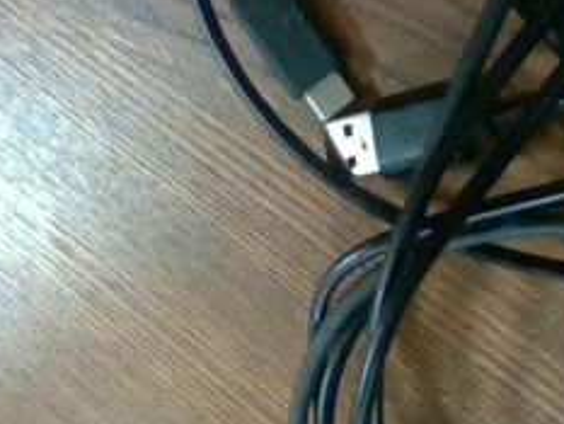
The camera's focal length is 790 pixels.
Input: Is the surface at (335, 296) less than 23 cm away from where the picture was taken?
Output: yes
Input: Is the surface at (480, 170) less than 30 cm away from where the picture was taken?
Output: yes
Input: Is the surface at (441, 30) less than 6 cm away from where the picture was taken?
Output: no
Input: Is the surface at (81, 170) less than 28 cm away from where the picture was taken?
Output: yes
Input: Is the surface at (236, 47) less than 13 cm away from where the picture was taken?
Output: no
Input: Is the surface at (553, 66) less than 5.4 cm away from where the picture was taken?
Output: no
